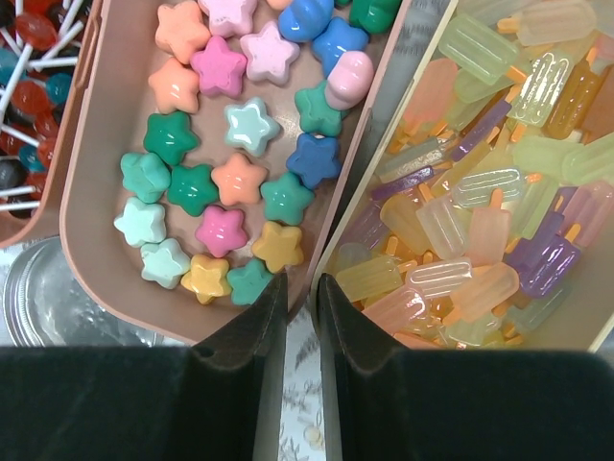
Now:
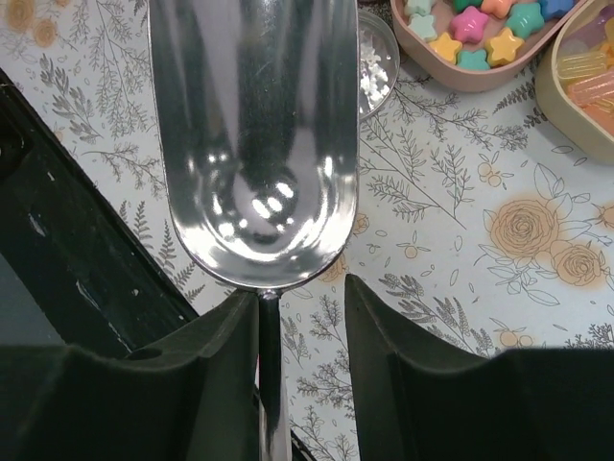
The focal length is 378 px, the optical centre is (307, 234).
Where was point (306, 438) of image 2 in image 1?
out of view
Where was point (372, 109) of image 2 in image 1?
hidden
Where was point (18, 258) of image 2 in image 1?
out of view
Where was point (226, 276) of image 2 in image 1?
moved
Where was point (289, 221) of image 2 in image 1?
out of view
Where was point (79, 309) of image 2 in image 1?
out of view
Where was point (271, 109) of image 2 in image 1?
out of view
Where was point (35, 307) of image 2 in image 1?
out of view
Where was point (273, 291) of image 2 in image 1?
moved
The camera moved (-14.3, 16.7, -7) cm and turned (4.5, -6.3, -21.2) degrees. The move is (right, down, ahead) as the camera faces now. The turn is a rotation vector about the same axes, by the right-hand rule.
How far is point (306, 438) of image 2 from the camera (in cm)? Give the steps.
In image 1: out of view, so can't triangulate
Depth by eye ≈ 30.2 cm
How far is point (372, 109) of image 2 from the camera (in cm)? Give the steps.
In image 1: hidden, so can't triangulate
Depth by eye ≈ 27.7 cm
